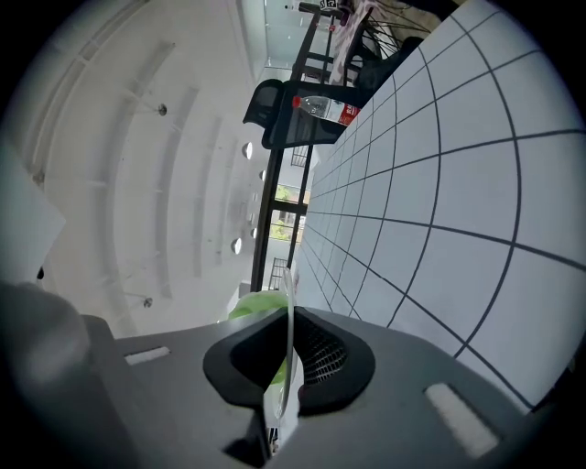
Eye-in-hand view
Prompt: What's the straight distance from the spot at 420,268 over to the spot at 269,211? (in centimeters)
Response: about 78.8 cm

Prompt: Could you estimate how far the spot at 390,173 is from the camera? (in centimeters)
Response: about 15.1 cm

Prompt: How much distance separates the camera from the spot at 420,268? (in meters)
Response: about 0.096 m

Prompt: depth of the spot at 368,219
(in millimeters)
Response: about 191 mm

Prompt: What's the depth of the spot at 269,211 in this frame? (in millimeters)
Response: about 819 mm

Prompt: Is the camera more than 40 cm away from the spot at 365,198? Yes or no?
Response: no

